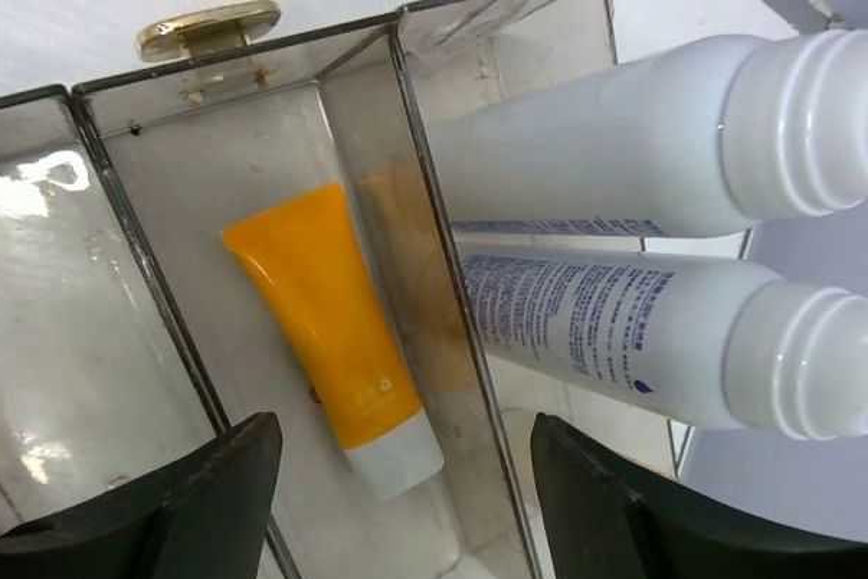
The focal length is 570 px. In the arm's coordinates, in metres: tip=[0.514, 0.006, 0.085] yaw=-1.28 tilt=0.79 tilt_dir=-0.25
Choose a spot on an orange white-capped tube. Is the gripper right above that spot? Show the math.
Orange white-capped tube: pixel (333, 343)
Going straight down, the gripper lands at: (327, 374)
Offset right in the image ≈ 0.001 m
Offset up in the image ≈ 0.011 m
Image right, in the arm's axes = (cos(yaw), sin(yaw)) = (cos(-1.28), sin(-1.28)) = (0.287, -0.958)
Image up, in the arm's axes = (-sin(yaw), cos(yaw)) = (0.958, 0.287)
Move = offset right × image right + offset up × image up = 0.001 × (0.287, -0.958) + 0.011 × (0.958, 0.287) = (0.011, 0.002) m
Goal = tip + move = (0.514, 0.006) + (0.011, 0.002) = (0.525, 0.008) m
Distance to move = √(0.011² + 0.002²) = 0.011 m
Lined up (within 0.02 m)? 0.011 < 0.02, so yes
